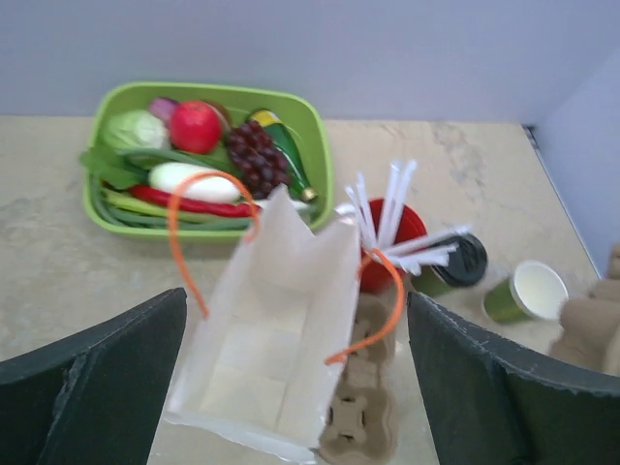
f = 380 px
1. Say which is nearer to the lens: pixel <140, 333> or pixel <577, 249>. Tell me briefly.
Pixel <140, 333> is in front.
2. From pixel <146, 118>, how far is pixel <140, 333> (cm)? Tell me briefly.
53.4cm
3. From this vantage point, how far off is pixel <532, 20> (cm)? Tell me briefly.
Pixel <532, 20> sits about 64.4cm away.
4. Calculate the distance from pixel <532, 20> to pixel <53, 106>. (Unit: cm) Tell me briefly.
~82.9cm
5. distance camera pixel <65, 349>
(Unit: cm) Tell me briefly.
It's 8.6cm away.
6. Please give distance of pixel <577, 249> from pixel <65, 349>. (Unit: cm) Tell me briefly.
~89.1cm
